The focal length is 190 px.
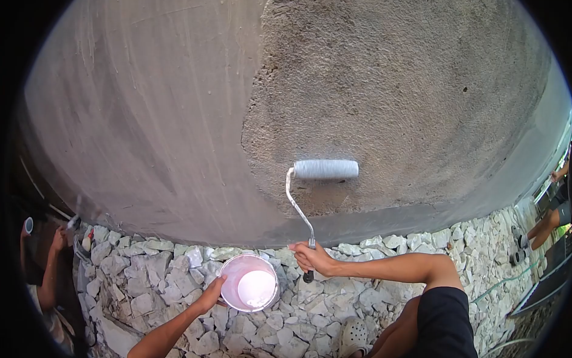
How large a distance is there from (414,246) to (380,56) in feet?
2.62

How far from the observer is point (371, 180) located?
38.6 cm

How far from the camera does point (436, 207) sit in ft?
1.76

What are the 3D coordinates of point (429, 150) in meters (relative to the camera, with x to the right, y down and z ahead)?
(0.305, -0.064, 0.313)

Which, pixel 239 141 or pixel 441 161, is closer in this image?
pixel 239 141

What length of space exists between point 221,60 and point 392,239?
800mm

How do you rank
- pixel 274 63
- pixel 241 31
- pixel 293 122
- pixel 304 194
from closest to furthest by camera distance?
pixel 241 31, pixel 274 63, pixel 293 122, pixel 304 194

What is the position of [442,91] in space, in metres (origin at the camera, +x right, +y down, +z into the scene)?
(0.259, -0.150, 0.205)

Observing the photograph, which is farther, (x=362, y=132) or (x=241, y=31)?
(x=362, y=132)

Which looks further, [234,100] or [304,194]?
[304,194]

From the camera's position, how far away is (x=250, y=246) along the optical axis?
0.66 metres

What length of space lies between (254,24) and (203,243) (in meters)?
0.70

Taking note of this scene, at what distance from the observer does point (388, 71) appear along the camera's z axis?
0.20m

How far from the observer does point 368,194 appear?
16.91 inches

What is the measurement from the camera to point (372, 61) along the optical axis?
191 mm

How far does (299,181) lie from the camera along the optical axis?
1.243 ft

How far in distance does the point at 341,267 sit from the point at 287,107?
1.096 ft

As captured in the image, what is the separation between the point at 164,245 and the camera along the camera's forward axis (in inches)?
23.63

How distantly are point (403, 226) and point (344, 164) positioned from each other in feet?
1.79

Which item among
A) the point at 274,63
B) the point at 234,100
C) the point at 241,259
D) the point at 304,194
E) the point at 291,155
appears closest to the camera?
the point at 274,63

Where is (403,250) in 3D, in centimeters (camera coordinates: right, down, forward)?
(51.6, 31.7, 66.5)

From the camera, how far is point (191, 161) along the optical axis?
0.32m

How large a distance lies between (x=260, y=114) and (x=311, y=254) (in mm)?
291
